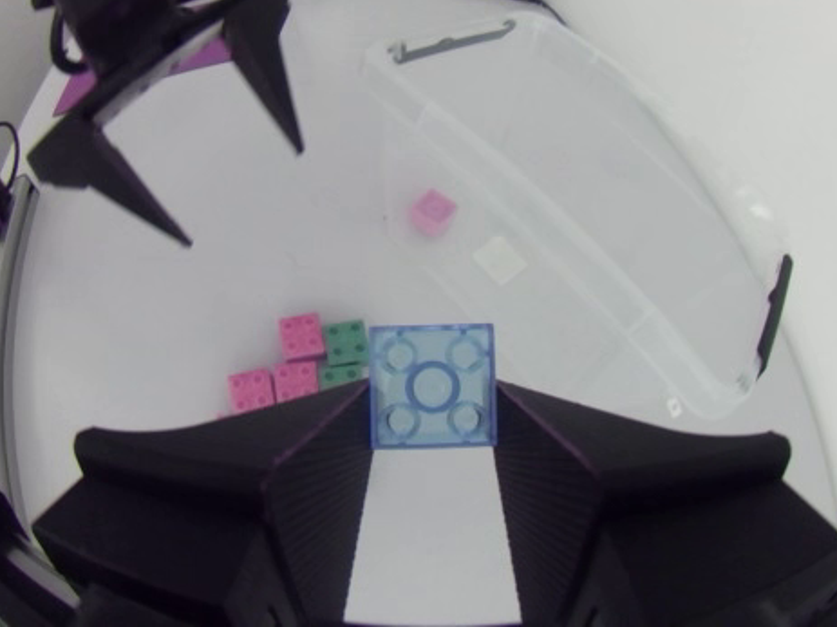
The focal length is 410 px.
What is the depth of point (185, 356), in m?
0.276
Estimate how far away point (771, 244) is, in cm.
22.4
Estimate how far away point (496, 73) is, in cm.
30.7
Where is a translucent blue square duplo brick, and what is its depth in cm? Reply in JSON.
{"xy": [432, 387], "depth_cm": 9.6}
